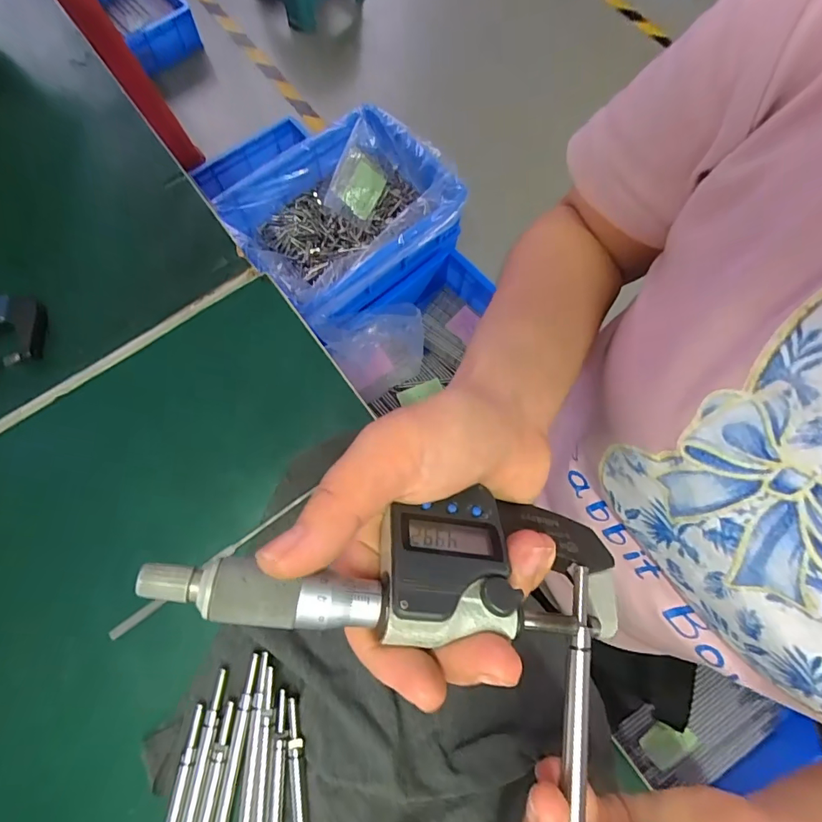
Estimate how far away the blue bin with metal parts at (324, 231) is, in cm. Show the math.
Edge pixels: (263, 273), (439, 153)
Physical span ≈ 42.1 cm
Apparent span = √((439 - 263)² + (273 - 153)²) = 213 px
Focal length ≈ 460 px
Depth = focal length · physical span / apparent span = 460 · 42.1 / 213 = 90.9 cm
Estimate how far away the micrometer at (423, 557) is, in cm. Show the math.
Edge pixels: (136, 593), (603, 542)
Physical span ≈ 15.5 cm
Apparent span = √((603 - 136)² + (593 - 542)²) = 470 px
Depth = focal length · physical span / apparent span = 460 · 15.5 / 470 = 15.2 cm
